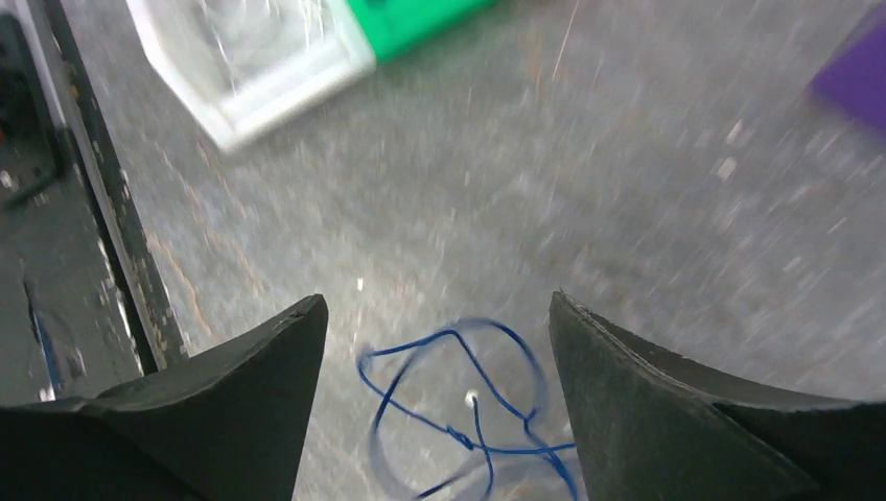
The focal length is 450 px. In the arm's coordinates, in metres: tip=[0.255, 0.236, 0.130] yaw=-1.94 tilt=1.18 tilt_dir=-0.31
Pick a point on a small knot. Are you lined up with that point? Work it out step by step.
Small knot: at (453, 432)
Spot straight below the gripper: (472, 339)
Error right in the image ~ -0.012 m
Error up in the image ~ -0.052 m
Image right, in the arm's axes = (cos(yaw), sin(yaw)) = (cos(-1.94), sin(-1.94)) = (-0.361, -0.933)
Image up, in the arm's axes = (-sin(yaw), cos(yaw)) = (0.933, -0.361)
Move = error right * image right + error up * image up = -0.012 * (-0.361, -0.933) + (-0.052) * (0.933, -0.361) = (-0.044, 0.030) m
New position = tip + move = (0.255, 0.236) + (-0.044, 0.030) = (0.211, 0.266) m
Distance to move = sqrt((-0.044)**2 + 0.030**2) = 0.053 m
Lined up (within 0.02 m)? 0.053 >= 0.02, so no
